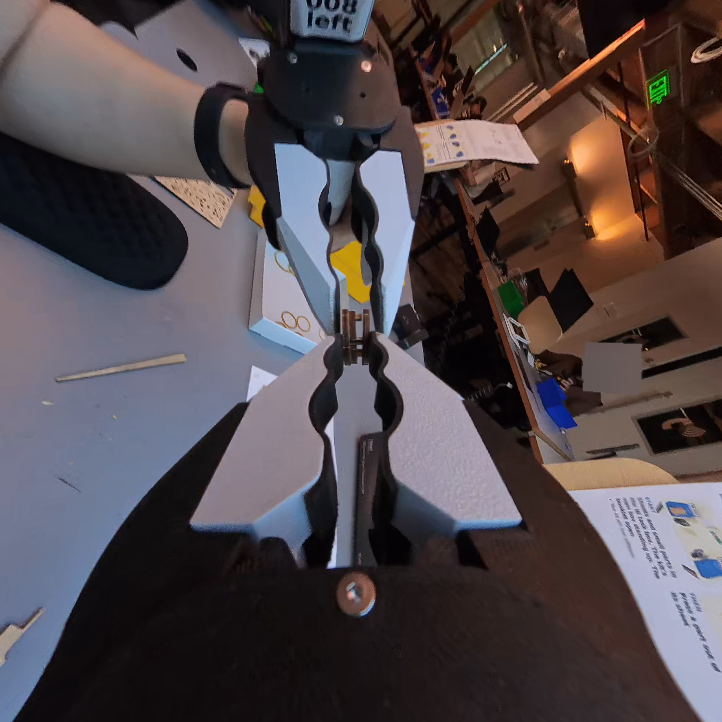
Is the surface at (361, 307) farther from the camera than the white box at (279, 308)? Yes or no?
Yes
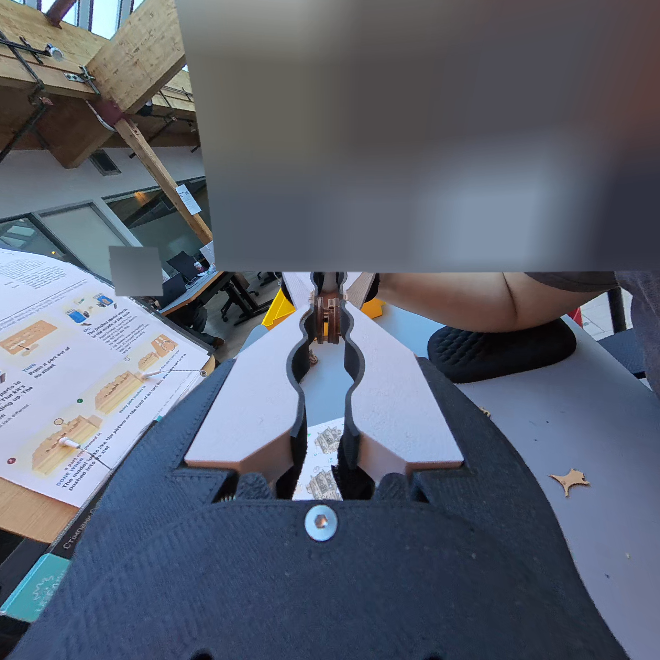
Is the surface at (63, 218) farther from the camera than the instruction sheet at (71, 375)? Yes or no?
Yes
